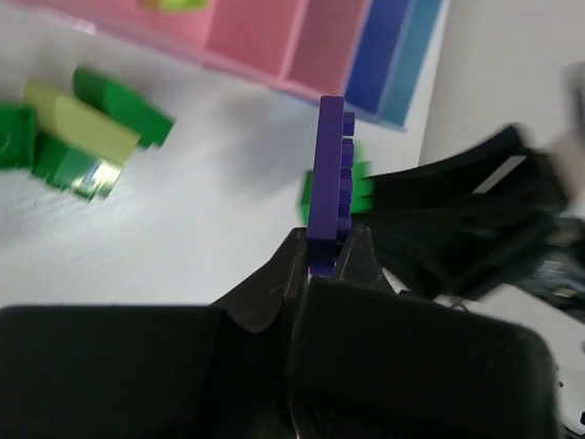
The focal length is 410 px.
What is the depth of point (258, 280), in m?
0.097
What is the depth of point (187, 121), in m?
0.286
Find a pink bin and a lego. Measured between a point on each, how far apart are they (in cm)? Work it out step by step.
Pink bin: at (281, 26), depth: about 24.3 cm
Lego: at (102, 91), depth: about 20.1 cm
Gap across the image: about 9.8 cm
Depth gap = 24.3 - 20.1 = 4.2 cm
Total distance = sqrt(gap across the image^2 + depth gap^2) = sqrt(9.8^2 + 4.2^2) = 10.7 cm
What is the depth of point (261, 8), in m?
0.250
